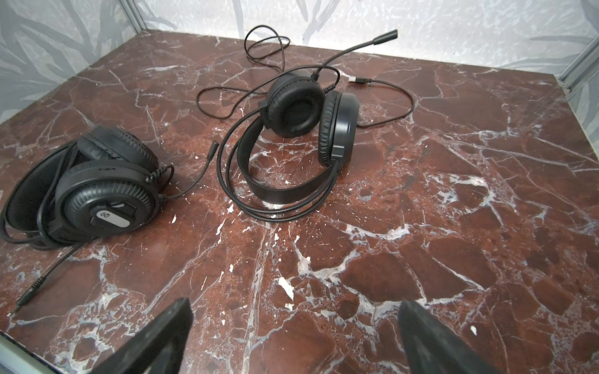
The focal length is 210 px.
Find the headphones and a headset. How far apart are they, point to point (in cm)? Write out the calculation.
Headphones: at (88, 195), depth ≈ 23.4 cm
Headset: at (298, 104), depth ≈ 33.4 cm
Gap in the image plane ≈ 27.0 cm
Depth gap = 33.4 − 23.4 = 10.0 cm
Straight-line distance = √(gap in the image plane² + depth gap²) = √(27.0² + 10.0²) = 28.8 cm
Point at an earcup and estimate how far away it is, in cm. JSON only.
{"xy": [331, 100], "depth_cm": 28.0}
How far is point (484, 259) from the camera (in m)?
0.258
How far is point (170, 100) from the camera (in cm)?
47.4
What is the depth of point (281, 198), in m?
0.303
